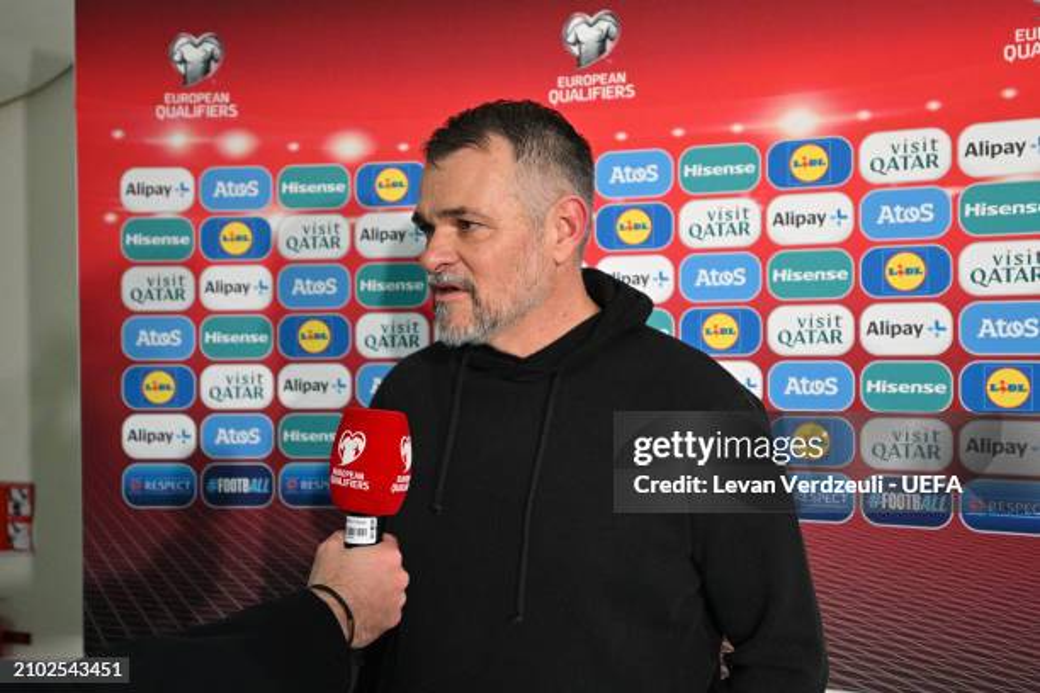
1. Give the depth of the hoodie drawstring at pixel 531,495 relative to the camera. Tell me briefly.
That's 3.7 ft.
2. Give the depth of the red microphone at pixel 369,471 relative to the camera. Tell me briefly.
That's 3.3 ft.
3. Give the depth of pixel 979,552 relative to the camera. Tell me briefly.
That's 4.6 ft.
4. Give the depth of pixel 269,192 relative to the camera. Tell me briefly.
That's 5.3 ft.
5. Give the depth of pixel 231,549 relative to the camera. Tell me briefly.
That's 5.4 ft.
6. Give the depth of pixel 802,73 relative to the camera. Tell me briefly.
That's 4.7 ft.
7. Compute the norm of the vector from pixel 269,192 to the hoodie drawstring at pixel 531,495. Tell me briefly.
2.4 ft
